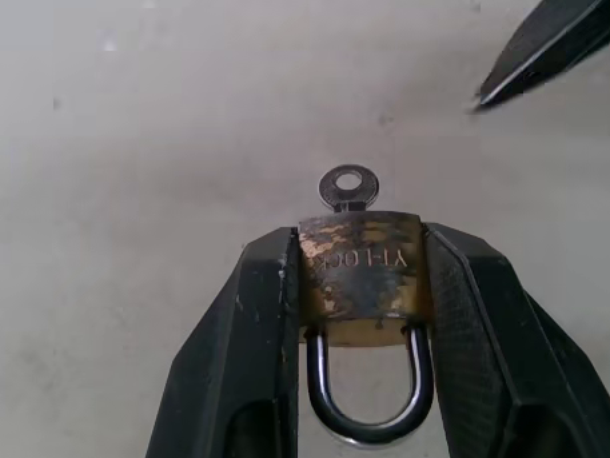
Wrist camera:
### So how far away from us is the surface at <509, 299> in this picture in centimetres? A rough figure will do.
7

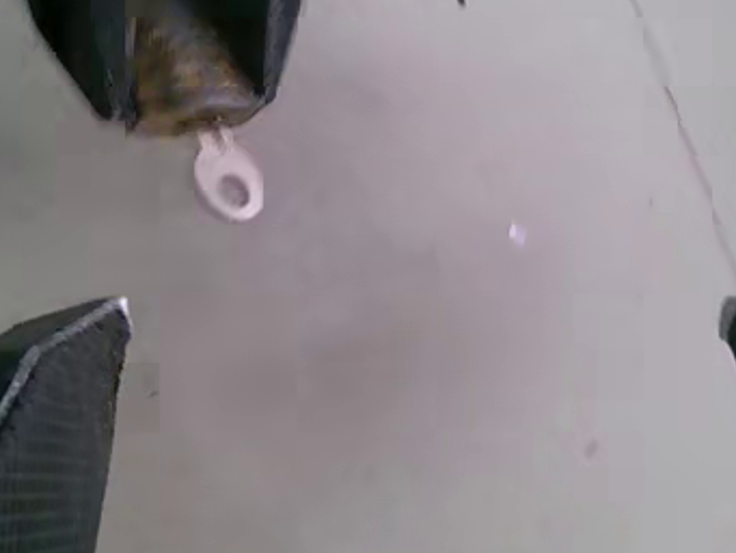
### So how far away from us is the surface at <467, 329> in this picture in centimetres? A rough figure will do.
21

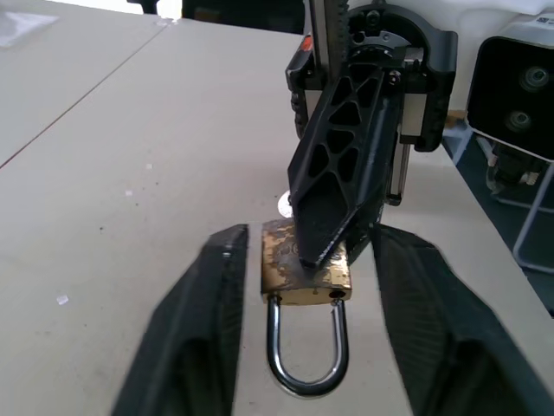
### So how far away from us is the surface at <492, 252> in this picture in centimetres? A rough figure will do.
25

